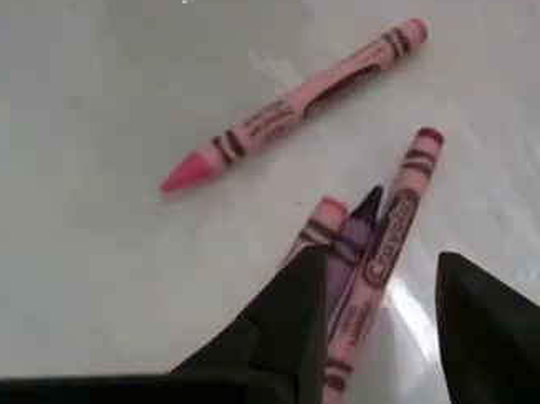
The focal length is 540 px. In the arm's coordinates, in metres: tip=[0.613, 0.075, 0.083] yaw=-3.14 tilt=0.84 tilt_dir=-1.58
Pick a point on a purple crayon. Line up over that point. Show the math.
Purple crayon: pixel (351, 240)
Going straight down, the gripper lands at: (367, 323)
Gap right in the image ~ -0.005 m
Gap up in the image ~ 0.023 m
Image right, in the arm's axes = (cos(yaw), sin(yaw)) = (cos(-3.14), sin(-3.14)) = (-1.000, -0.002)
Image up, in the arm's axes = (-sin(yaw), cos(yaw)) = (0.002, -1.000)
Move = gap right * image right + gap up * image up = -0.005 * (-1.000, -0.002) + 0.023 * (0.002, -1.000) = (0.005, -0.023) m
New position = tip + move = (0.613, 0.075) + (0.005, -0.023) = (0.618, 0.052) m
Length of the move = sqrt(0.005**2 + (-0.023)**2) = 0.024 m
Lined up before moving (within 0.02 m)? 0.024 >= 0.02, so no
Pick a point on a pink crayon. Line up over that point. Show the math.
Pink crayon: pixel (322, 226)
Going straight down, the gripper lands at: (367, 323)
Gap right in the image ~ -0.013 m
Gap up in the image ~ 0.027 m
Image right, in the arm's axes = (cos(yaw), sin(yaw)) = (cos(-3.14), sin(-3.14)) = (-1.000, -0.002)
Image up, in the arm's axes = (-sin(yaw), cos(yaw)) = (0.002, -1.000)
Move = gap right * image right + gap up * image up = -0.013 * (-1.000, -0.002) + 0.027 * (0.002, -1.000) = (0.013, -0.027) m
New position = tip + move = (0.613, 0.075) + (0.013, -0.027) = (0.626, 0.048) m
Length of the move = sqrt(0.013**2 + (-0.027)**2) = 0.030 m
Lined up before moving (within 0.02 m)? 0.030 >= 0.02, so no
